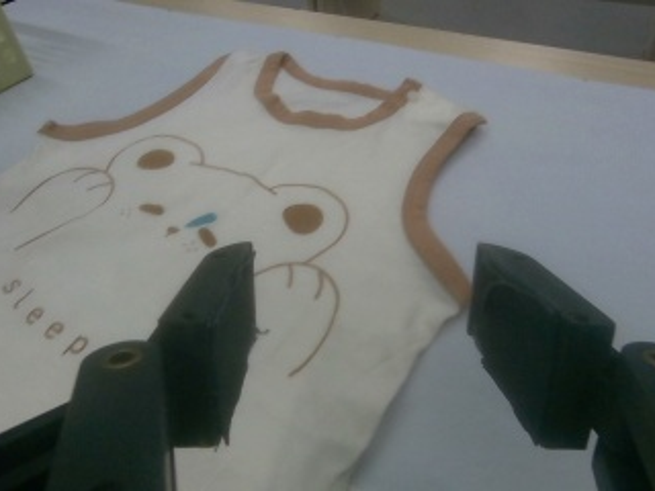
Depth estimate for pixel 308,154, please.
27.3 centimeters
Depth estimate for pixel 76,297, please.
20.6 centimeters
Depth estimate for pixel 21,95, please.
34.7 centimeters
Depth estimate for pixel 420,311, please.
19.2 centimeters
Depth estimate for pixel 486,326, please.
9.1 centimeters
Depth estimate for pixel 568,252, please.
21.1 centimeters
